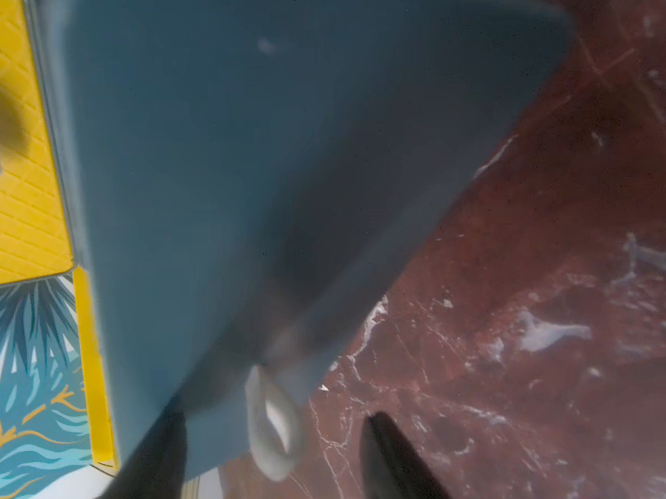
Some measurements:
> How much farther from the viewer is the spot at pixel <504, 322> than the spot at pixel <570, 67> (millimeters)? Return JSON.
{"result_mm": 36}
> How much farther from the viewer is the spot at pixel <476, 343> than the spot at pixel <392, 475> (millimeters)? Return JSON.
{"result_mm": 100}
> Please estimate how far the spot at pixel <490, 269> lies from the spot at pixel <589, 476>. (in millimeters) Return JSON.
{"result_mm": 71}
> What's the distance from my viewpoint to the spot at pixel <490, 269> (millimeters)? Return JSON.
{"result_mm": 168}
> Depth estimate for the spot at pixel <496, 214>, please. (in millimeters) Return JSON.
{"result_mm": 162}
